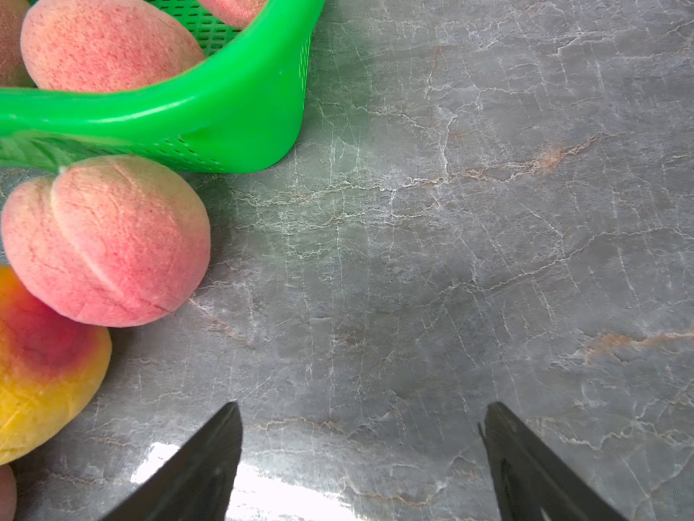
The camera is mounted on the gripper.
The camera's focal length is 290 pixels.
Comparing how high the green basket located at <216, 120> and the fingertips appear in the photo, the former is higher.
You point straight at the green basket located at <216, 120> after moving 48 millimetres to the left and 82 millimetres up.
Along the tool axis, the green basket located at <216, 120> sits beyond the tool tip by 43 millimetres.
